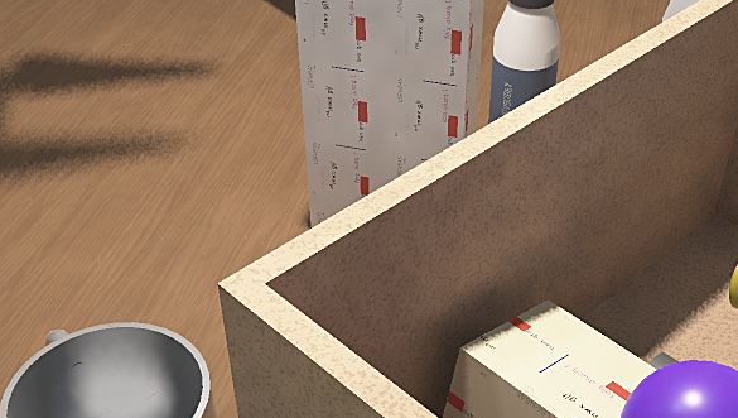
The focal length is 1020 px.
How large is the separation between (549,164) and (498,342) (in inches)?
3.40

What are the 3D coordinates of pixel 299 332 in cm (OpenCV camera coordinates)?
(-2.4, 4.2, 34.9)

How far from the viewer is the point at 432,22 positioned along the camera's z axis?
0.542 m

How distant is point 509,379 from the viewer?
0.441 meters

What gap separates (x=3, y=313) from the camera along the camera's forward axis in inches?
23.76

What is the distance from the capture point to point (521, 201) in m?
0.473

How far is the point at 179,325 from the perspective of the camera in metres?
0.593

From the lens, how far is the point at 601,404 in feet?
1.429

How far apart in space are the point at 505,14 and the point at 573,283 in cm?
19.5

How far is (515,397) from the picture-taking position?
0.439 m

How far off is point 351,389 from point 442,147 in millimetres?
282

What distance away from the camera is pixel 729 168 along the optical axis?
2.084ft

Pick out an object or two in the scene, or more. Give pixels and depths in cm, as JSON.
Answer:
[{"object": "box", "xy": [385, 53], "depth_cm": 56.3}, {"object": "bottle", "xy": [525, 43], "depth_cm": 64.9}]

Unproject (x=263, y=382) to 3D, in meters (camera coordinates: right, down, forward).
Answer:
(-0.039, 0.064, 0.379)

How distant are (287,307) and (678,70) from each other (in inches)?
10.77
